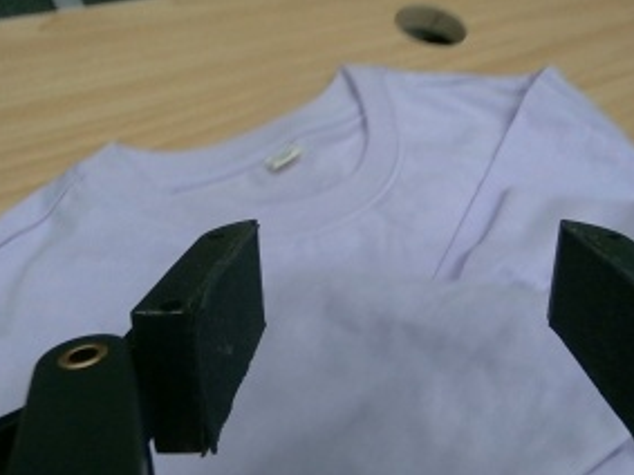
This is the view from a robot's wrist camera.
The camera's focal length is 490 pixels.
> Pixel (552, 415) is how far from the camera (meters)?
Its depth is about 0.167 meters.
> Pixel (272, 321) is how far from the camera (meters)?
Its depth is about 0.185 meters.
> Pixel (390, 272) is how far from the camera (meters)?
Its depth is about 0.202 meters.
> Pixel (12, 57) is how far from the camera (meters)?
Its depth is about 0.261 meters.
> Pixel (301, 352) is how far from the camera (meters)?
Its depth is about 0.179 meters.
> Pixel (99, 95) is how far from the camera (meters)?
Its depth is about 0.251 meters.
